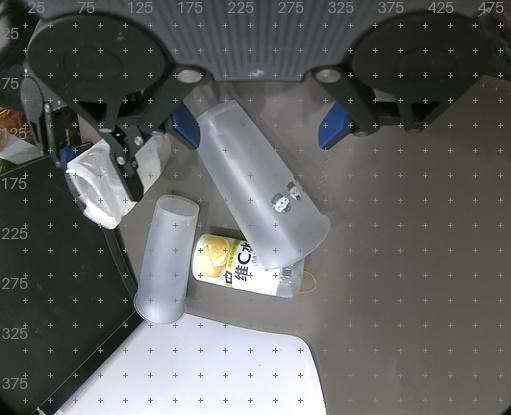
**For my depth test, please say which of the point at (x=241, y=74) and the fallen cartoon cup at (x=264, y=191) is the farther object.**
The fallen cartoon cup at (x=264, y=191)

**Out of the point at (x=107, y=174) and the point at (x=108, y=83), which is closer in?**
The point at (x=108, y=83)

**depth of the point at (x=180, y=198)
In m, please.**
About 0.289 meters

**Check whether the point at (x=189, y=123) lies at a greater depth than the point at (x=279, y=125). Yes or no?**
No

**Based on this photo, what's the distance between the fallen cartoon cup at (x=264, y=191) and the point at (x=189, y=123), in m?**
About 0.100 meters

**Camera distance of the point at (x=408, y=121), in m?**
About 0.079 meters

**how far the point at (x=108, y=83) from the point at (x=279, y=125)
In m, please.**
About 0.190 meters

